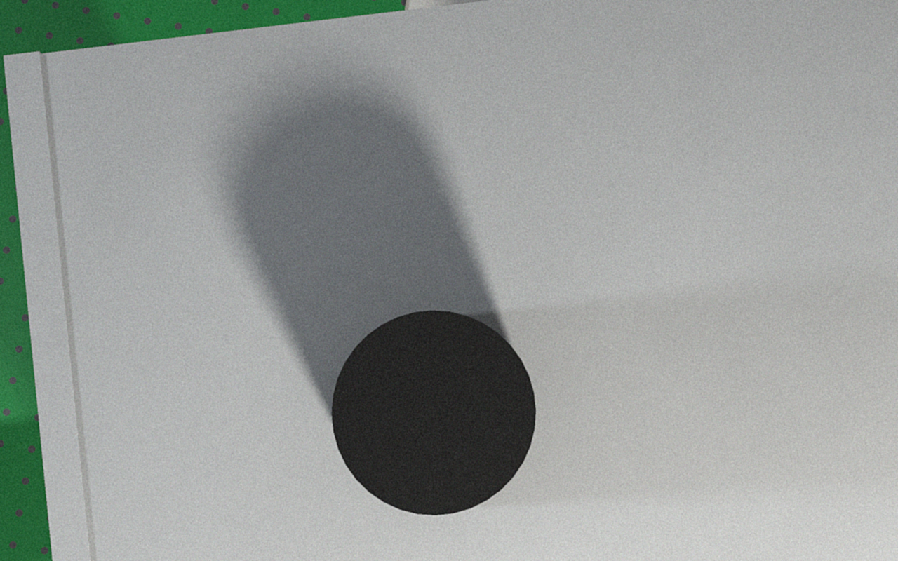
> Give me the range from the camera to the spot at [784, 229]. I need it in inches.
Close to 15.3 in.
> Q: distance between the spot at [873, 235] and the cylinder at [433, 412]? I need it in inches.
They're about 4.7 in apart.
> Find the depth of the spot at [125, 198]. I need it in inches.
It's 15.4 in away.
> So how far away from us is the spot at [734, 411] in this picture? I need it in inches.
15.2 in.
